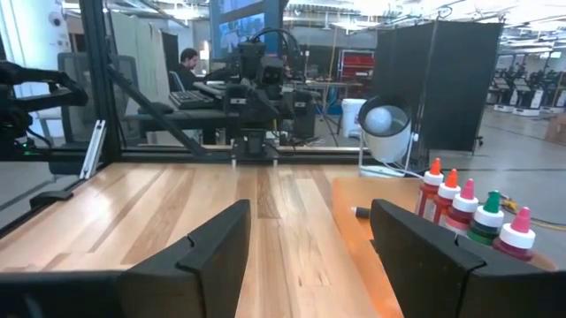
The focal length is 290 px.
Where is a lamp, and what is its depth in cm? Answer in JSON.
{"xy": [387, 138], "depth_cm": 62.6}
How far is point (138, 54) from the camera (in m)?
2.88
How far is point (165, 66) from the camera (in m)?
3.34
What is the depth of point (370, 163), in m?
0.80
